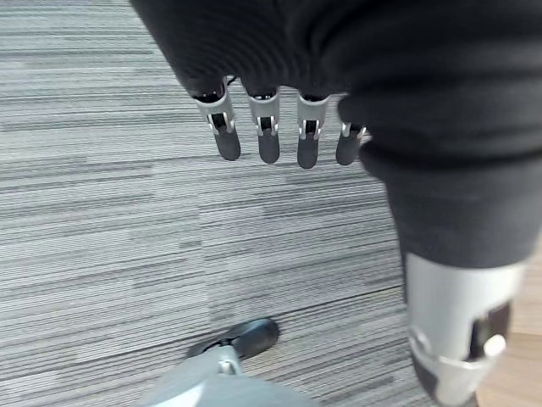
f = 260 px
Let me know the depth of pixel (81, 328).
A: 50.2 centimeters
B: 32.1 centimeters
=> A: 50.2 centimeters
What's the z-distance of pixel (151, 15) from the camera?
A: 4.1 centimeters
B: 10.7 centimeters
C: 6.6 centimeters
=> C: 6.6 centimeters
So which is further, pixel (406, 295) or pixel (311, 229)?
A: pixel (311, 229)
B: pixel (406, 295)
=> A: pixel (311, 229)
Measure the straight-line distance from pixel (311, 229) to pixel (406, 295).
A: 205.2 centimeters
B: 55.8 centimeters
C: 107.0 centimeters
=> B: 55.8 centimeters
